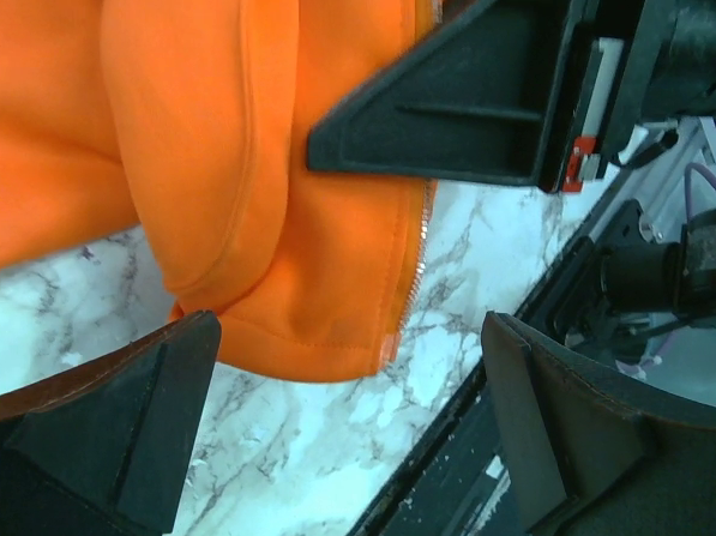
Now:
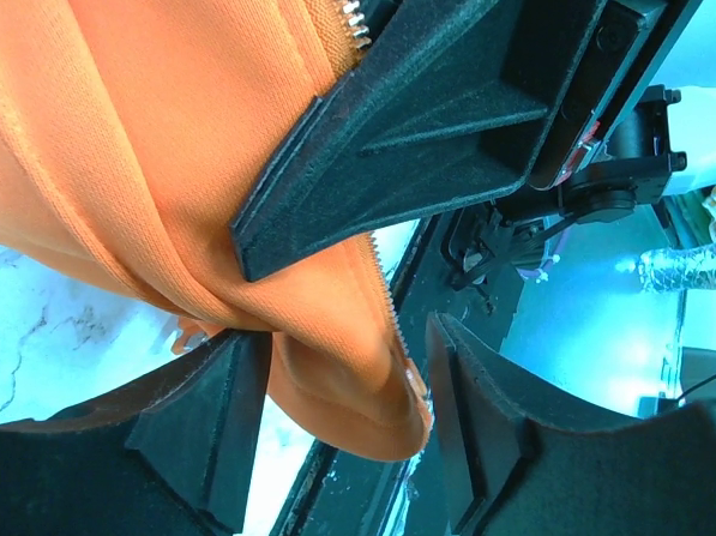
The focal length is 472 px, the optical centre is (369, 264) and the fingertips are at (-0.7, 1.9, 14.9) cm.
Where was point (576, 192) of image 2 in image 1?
[694, 294]
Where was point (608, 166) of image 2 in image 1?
out of view
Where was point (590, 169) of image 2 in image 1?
[710, 274]
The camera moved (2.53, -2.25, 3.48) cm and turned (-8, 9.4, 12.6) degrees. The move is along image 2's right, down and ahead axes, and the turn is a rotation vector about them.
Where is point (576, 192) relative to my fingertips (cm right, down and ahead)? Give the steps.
Match in image 1: (694, 294)
Lens distortion: small
Corrected for the turn = (694, 294) rotated by (8, -9.4, -12.6) degrees = (586, 171)
Parallax in y = 171 - 192 = -21 px
Pixels from centre = 171 - 264 = -93 px
Depth = (focal length * move down - pixels from centre * move ahead) / parallax = (472 * (-2.25) - (-93) * 3.48) / (-21) = (-1062 - (-323.64)) / (-21) = -738.36 / (-21) = 35.2 cm
Right of the camera = (x - centre x) * depth / focal length = (576 - 369) * 35.2 / 472 = 15.4 cm
Down from the camera = (y - centre y) * depth / focal length = (192 - 264) * 35.2 / 472 = -5.4 cm
From the fingertips = (right, down, depth) - fingertips = (15.4, -5.4, 35.2) - (-0.7, 1.9, 14.9) = (16.1, -7.3, 20.3) cm
Between the fingers? no
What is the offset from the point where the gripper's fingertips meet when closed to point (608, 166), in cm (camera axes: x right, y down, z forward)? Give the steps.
Match in image 1: out of view, so can't triangulate
Estimated depth ~ 32.4 cm
Right of the camera ~ 16.6 cm
Down from the camera ~ -6.9 cm
From the fingertips = (right, down, depth) - fingertips = (16.6, -6.9, 32.4) - (-0.7, 1.9, 14.9) = (17.3, -8.8, 17.5) cm
Between the fingers? no
